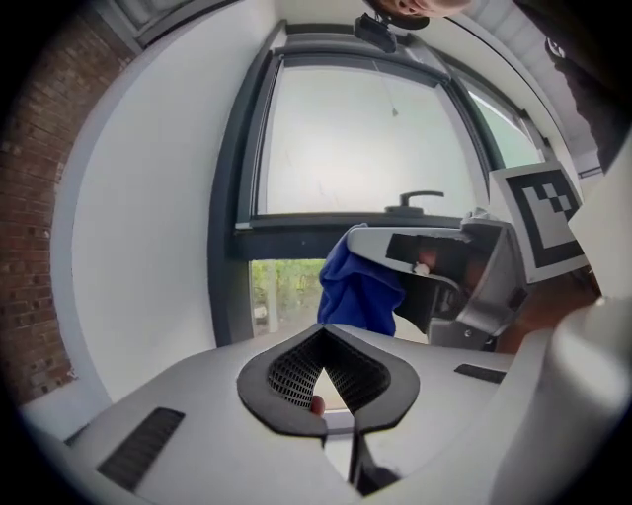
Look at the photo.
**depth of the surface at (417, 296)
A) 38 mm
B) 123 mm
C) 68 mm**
B

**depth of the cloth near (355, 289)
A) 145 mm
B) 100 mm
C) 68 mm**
A

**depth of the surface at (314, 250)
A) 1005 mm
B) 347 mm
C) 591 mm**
B

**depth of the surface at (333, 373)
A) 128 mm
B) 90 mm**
B

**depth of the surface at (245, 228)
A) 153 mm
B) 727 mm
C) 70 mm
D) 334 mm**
D

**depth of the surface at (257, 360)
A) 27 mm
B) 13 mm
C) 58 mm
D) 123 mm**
C

